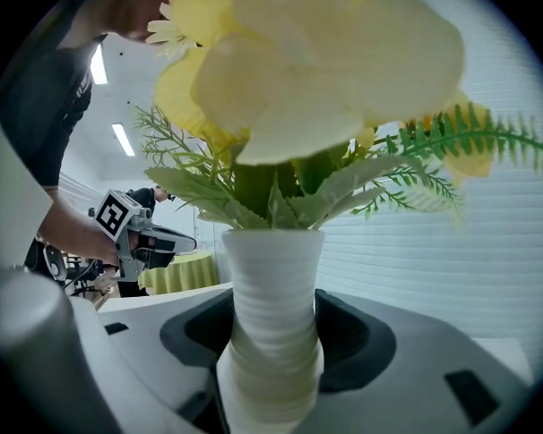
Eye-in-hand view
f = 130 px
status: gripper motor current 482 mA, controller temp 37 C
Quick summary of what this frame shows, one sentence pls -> A white ribbed vase of yellow flowers and green leaves sits between dark gripper fingers, with a person on the left near a handheld device bearing a black-and-white square marker.
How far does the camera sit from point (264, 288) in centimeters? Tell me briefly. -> Estimated at 6.1 centimeters.
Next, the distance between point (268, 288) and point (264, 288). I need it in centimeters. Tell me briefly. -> Close to 0.2 centimeters.
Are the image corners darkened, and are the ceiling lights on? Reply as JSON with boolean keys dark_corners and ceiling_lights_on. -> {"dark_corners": true, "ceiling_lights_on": true}
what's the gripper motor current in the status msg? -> The gripper motor current is 482 mA.
